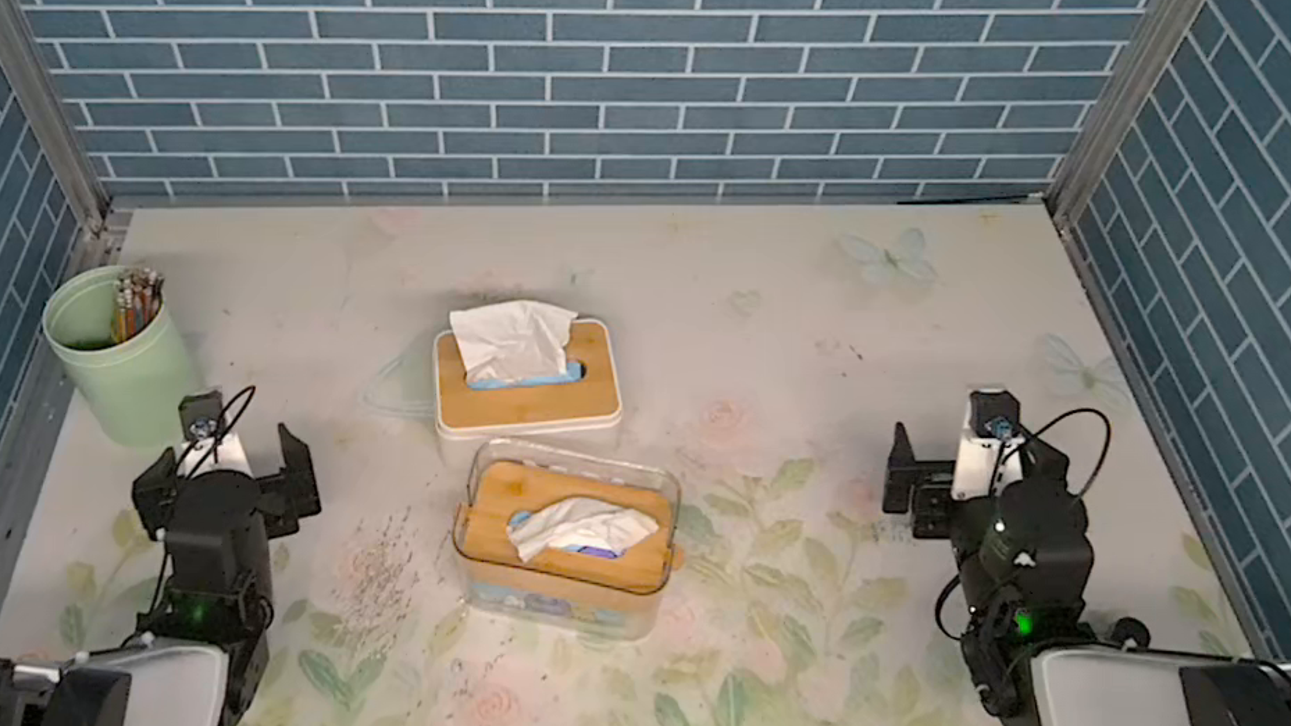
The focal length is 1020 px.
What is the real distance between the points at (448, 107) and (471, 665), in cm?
60.1
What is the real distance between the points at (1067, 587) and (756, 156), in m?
0.65
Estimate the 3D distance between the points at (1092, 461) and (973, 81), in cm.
42.6
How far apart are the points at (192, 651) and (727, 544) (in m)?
0.50
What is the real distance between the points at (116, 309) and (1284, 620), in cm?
108.6
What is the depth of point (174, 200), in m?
1.27
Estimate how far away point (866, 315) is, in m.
1.14
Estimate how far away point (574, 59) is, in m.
1.11
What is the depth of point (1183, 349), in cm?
105.5
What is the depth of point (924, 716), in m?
0.86
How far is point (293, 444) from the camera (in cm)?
84.8
